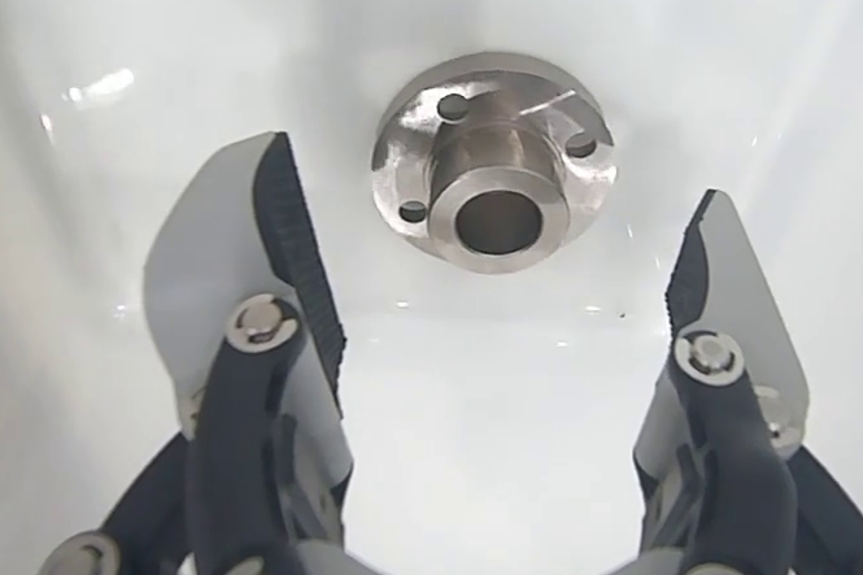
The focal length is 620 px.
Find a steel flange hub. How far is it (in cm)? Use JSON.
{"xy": [493, 168], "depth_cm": 12.5}
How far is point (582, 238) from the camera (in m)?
0.165
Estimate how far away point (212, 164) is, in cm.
11.2
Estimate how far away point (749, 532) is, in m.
0.068
